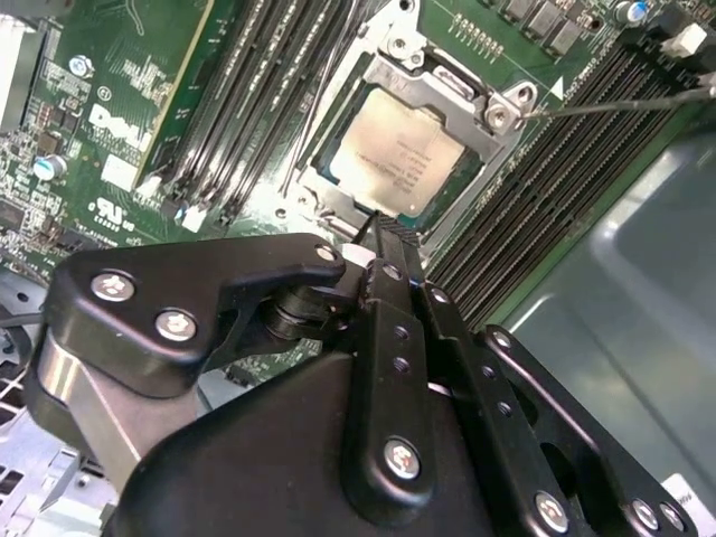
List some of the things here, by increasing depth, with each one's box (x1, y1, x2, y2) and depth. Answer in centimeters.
- black memory slot: [222, 0, 350, 223]; 16.7 cm
- silver capacitor: [68, 55, 95, 78]; 16.9 cm
- black memory slot: [173, 0, 280, 182]; 17.5 cm
- green motherboard: [0, 0, 716, 326]; 17.9 cm
- silver capacitor: [32, 154, 67, 181]; 17.9 cm
- black memory slot: [430, 44, 688, 329]; 19.1 cm

